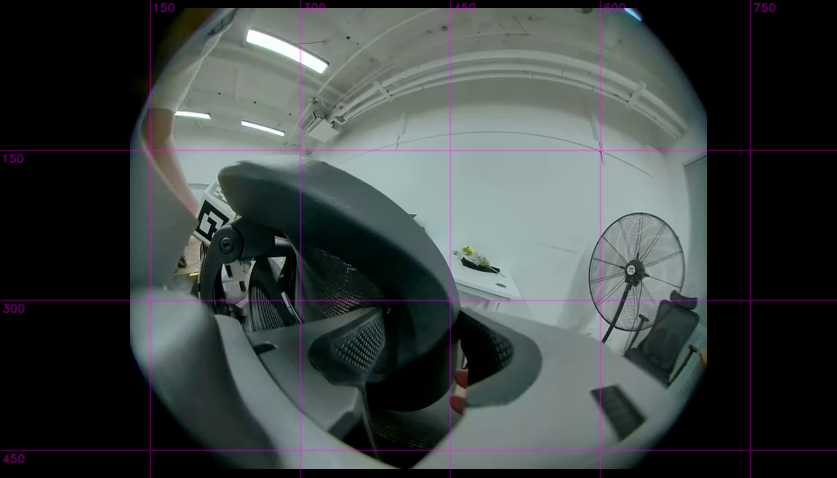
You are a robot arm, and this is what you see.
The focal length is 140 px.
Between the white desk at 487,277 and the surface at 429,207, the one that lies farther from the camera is the surface at 429,207.
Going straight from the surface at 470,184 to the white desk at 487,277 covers 1.03m.
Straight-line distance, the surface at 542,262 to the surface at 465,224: 0.91m.
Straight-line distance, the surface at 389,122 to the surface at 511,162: 2.36m.
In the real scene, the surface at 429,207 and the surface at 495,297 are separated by 1.24m, point to point.
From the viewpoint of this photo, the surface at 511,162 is 1.26m away.
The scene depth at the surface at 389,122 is 2.22m.
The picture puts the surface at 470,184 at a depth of 1.47m.
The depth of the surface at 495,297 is 0.82m.
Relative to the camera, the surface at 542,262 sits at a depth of 1.09m.
